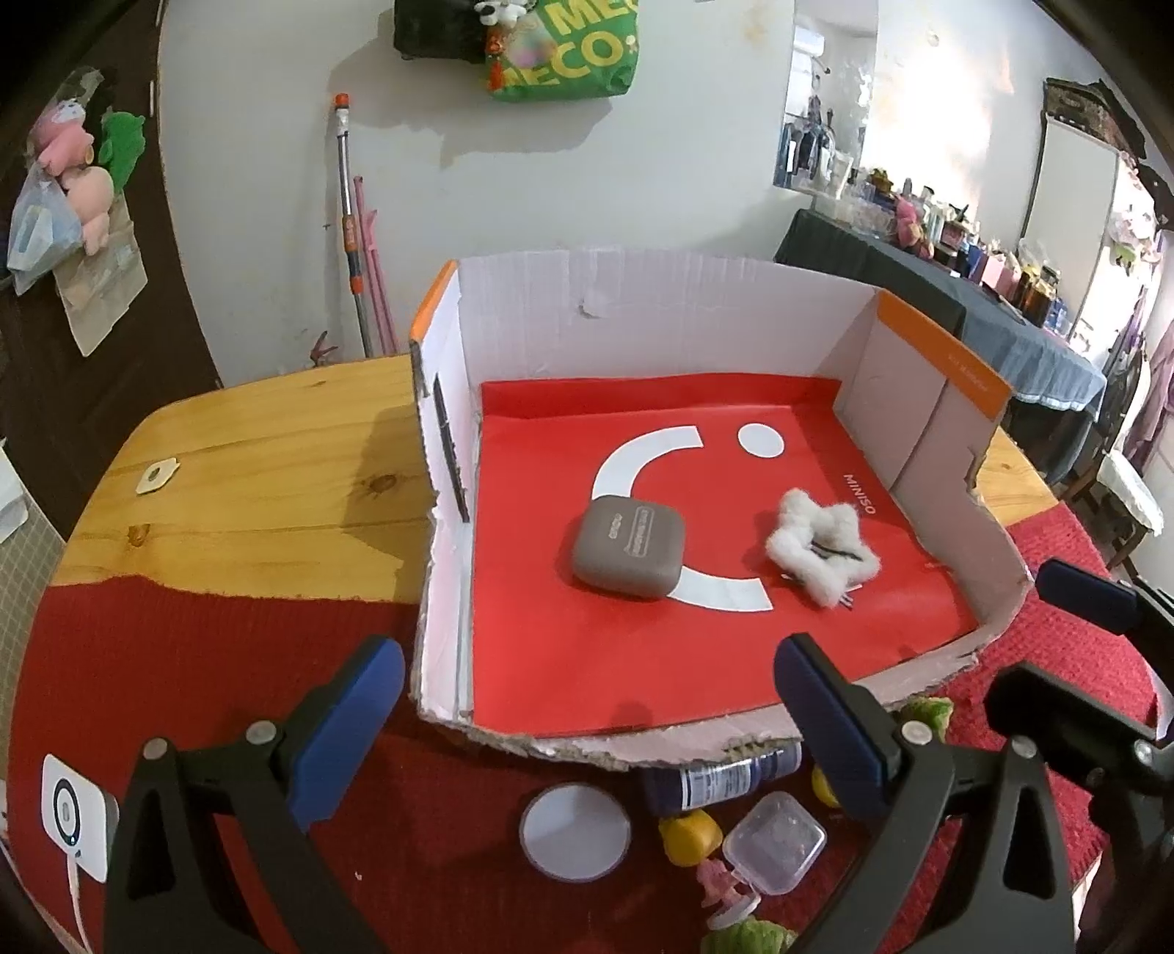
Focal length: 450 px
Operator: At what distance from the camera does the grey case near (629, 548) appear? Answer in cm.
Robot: Around 19.3 cm.
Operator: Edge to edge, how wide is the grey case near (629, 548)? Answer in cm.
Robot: 4.7 cm, roughly.
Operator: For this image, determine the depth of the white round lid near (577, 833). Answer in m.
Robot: It's 0.124 m away.
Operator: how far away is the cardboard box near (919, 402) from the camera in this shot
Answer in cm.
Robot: Maybe 22.0 cm.
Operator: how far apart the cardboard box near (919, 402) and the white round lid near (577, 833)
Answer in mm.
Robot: roughly 291 mm
